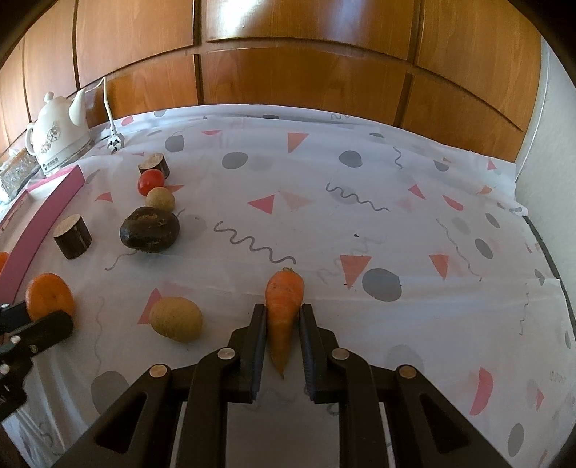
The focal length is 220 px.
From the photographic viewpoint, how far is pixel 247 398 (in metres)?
0.059

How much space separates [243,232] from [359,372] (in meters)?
0.132

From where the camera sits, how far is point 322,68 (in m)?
0.317

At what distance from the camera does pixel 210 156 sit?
252 mm

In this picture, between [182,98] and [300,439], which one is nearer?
[300,439]

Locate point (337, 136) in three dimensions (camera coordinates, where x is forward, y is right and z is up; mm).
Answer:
(260, 63, 124)

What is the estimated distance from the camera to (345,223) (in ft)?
0.613

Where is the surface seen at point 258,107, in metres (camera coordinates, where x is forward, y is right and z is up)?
(0.363, -0.052, 0.234)

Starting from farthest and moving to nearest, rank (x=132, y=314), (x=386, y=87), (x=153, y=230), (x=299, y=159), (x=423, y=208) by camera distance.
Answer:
(x=386, y=87) → (x=299, y=159) → (x=423, y=208) → (x=153, y=230) → (x=132, y=314)

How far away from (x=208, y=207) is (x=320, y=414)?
0.586ft

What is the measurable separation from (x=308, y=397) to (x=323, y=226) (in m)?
0.128

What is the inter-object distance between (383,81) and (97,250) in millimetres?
482

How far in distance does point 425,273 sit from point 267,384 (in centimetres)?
14.1

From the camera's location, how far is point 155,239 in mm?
132

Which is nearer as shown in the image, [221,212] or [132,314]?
[132,314]

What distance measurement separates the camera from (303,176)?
23.4 cm

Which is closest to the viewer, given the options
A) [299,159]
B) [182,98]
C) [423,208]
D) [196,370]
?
[196,370]

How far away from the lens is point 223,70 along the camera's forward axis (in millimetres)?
325

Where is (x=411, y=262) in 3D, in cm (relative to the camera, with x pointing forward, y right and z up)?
(16.0, 10.0, -2.2)

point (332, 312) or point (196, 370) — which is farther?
point (332, 312)

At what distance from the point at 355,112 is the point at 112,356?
472 mm

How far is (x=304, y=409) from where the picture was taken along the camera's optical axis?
3.32 inches

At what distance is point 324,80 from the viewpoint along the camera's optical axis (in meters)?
0.332
